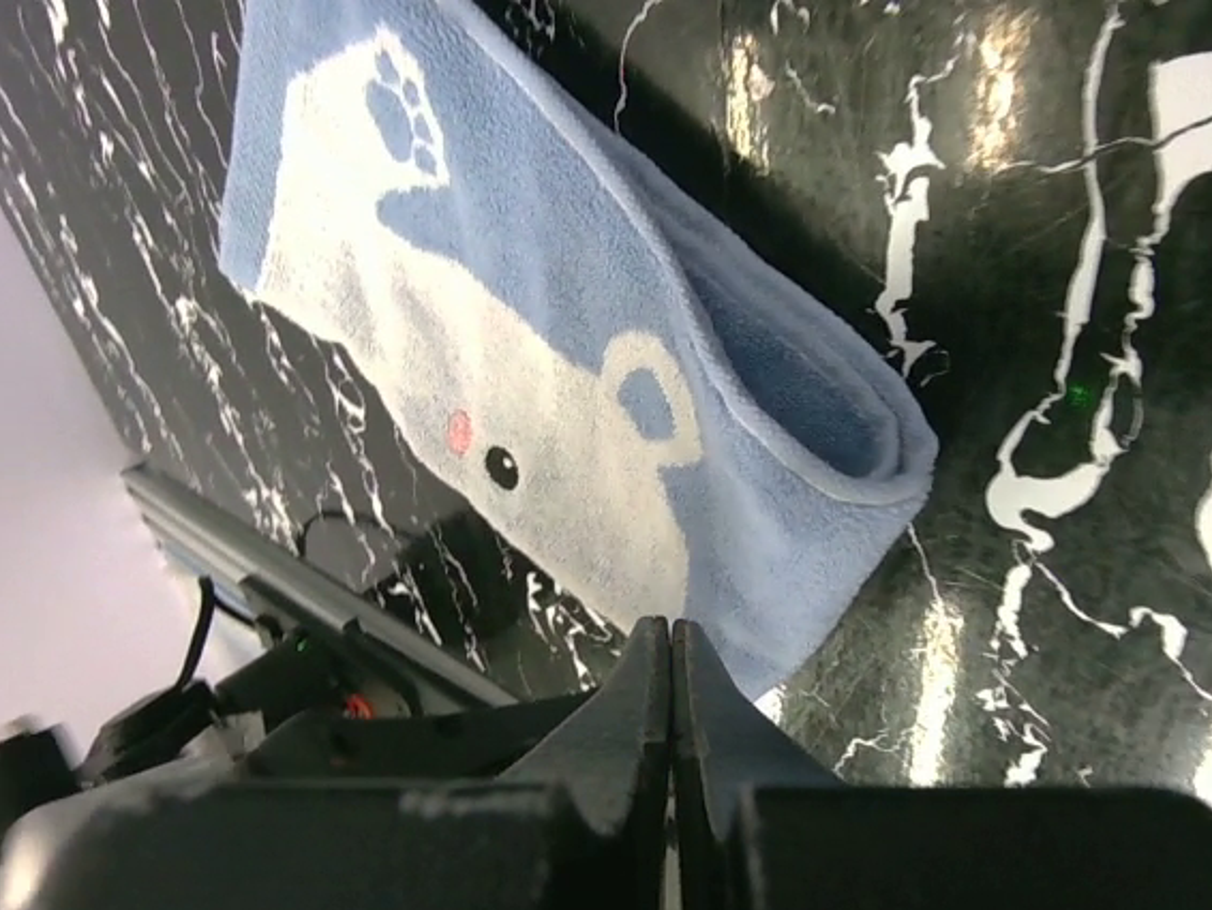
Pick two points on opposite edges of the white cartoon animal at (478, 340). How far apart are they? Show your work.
Real size ≈ 17.8 cm
Edges: (285, 118), (686, 578)
Apparent size = √((686 - 285)² + (578 - 118)²) = 610 px
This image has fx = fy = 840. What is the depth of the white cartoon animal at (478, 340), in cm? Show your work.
Distance = focal length × real size / apparent size = 840 × 17.8 / 610 = 24.5 cm
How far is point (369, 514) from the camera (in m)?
0.401
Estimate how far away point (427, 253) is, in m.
0.234
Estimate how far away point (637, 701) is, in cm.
10.0
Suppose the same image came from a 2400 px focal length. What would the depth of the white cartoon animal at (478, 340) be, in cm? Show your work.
Distance = focal length × real size / apparent size = 2400 × 17.8 / 610 = 70.0 cm
